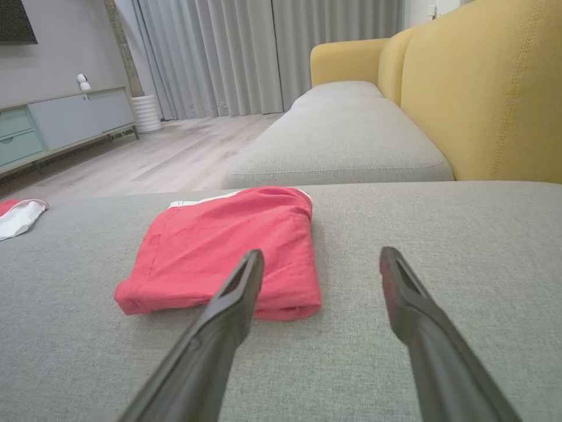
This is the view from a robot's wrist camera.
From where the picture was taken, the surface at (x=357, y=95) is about 160 centimeters away.
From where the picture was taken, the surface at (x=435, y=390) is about 6 centimeters away.
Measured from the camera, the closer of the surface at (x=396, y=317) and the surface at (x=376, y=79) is the surface at (x=396, y=317).
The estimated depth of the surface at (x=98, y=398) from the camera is 19 centimeters.
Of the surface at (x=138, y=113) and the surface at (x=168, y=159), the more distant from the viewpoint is the surface at (x=138, y=113).
